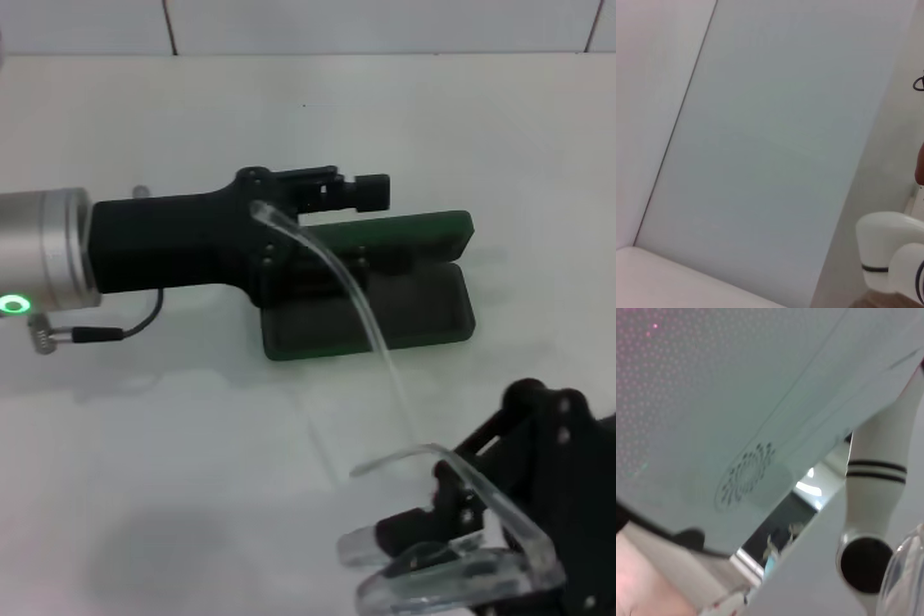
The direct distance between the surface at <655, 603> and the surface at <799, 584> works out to 2.85 meters.
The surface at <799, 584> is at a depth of 0.77 meters.
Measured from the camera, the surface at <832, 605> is 0.74 meters away.
